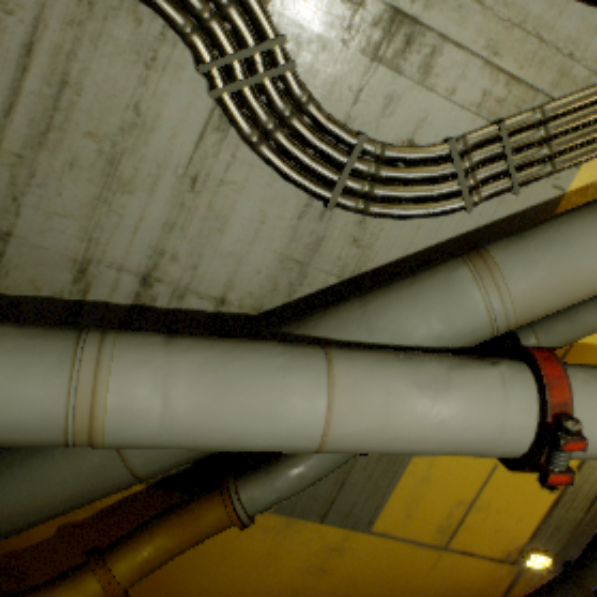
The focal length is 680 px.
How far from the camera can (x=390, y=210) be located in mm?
3854

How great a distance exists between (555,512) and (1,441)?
403cm

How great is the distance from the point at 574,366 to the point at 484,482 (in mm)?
1805

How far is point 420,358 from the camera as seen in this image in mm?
3235

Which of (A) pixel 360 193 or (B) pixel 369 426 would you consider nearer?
(B) pixel 369 426

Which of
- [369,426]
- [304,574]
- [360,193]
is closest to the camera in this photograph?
[369,426]

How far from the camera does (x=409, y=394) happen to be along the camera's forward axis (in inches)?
122

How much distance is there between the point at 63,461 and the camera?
3.55m

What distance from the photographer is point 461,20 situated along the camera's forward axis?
353cm

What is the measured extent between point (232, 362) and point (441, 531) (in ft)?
9.44

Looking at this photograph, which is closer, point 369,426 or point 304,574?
point 369,426

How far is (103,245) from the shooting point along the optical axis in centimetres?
384

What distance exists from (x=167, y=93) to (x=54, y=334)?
1.36 m

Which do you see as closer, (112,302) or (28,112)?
(28,112)

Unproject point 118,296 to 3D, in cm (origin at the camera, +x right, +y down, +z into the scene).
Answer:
(-96, -2, 398)

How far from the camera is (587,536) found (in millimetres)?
5319

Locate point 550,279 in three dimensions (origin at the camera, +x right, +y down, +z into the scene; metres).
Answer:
(1.33, -0.10, 3.43)

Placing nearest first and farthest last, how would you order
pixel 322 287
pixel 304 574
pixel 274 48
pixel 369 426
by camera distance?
pixel 369 426, pixel 274 48, pixel 322 287, pixel 304 574

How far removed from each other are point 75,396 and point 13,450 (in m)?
1.01

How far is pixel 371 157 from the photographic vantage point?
3741mm

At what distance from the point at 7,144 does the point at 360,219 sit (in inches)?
72.0

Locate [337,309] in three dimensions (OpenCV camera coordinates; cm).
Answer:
(22, 5, 360)

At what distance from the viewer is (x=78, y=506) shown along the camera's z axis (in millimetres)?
3685
